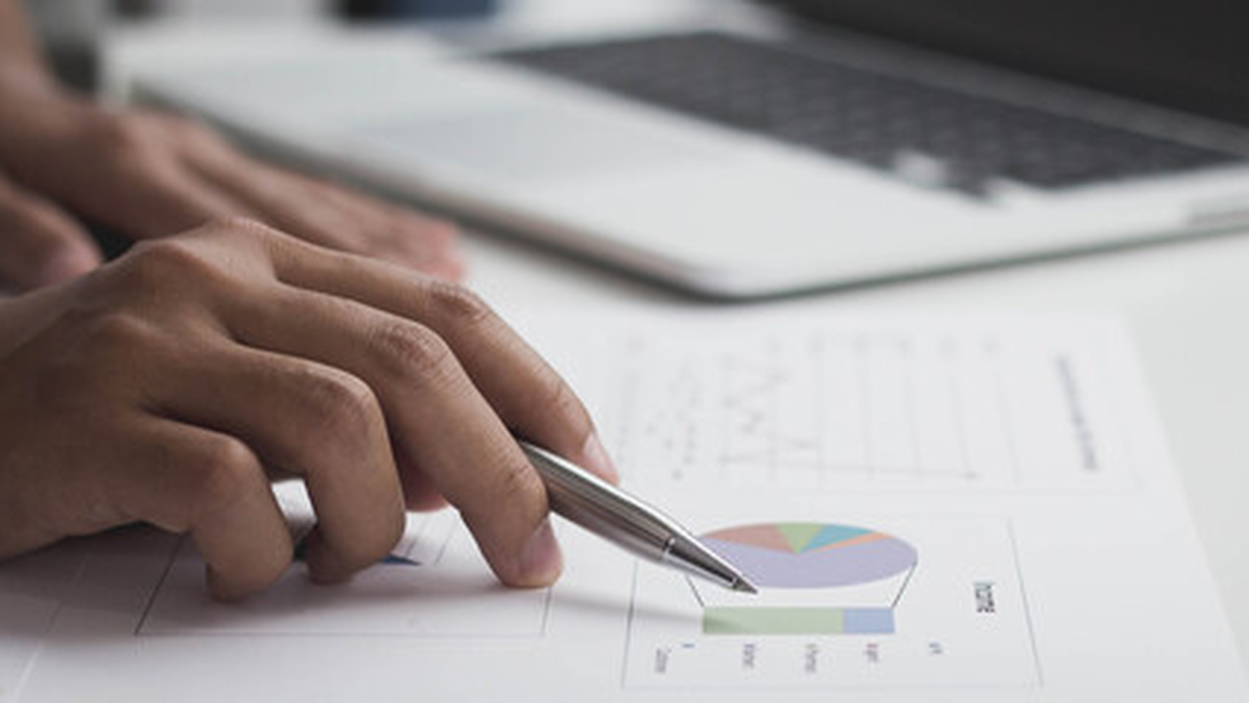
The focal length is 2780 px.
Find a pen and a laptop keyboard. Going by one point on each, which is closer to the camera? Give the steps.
Pen: at (628, 519), depth ≈ 55.0 cm
Laptop keyboard: at (869, 115), depth ≈ 87.7 cm
Compare the depths: 55.0 < 87.7
Answer: pen
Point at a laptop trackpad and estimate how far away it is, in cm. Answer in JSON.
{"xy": [532, 144], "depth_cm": 82.8}
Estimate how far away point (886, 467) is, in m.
0.613
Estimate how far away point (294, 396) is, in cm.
53.4
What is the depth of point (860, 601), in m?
0.547
